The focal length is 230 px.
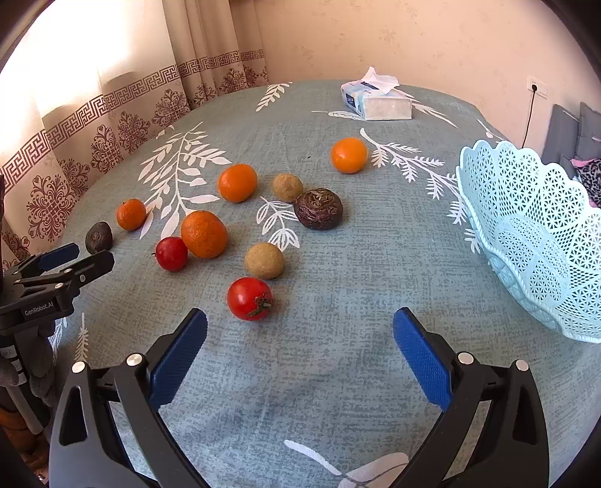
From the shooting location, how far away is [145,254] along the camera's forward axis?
0.625ft

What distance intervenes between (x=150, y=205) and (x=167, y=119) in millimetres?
466

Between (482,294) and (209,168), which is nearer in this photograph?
(482,294)

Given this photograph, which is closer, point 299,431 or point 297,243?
point 299,431

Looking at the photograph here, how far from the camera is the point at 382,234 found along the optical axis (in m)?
0.172

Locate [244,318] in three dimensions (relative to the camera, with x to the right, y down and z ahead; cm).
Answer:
(-3.1, 4.2, 12.7)

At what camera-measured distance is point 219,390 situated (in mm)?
108

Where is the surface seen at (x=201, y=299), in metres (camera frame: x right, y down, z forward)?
(-0.069, 0.038, 0.151)

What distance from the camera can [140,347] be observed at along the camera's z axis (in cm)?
12.8

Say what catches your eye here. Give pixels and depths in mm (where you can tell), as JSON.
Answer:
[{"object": "red tomato", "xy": [250, 298], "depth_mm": 125}, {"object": "bench", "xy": [376, 270], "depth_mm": 152}, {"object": "pale blue lattice basket", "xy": [533, 240]}, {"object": "tissue box", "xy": [378, 102], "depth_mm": 302}]

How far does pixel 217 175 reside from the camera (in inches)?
10.54

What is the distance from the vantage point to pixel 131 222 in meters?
0.213

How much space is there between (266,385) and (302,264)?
0.282 ft

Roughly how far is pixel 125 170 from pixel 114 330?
0.338m

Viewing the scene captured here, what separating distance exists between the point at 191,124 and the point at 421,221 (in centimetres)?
52.5

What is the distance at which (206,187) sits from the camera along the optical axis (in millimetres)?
253

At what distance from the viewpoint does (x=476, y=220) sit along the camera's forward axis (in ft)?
0.338

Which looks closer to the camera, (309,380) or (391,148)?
(309,380)
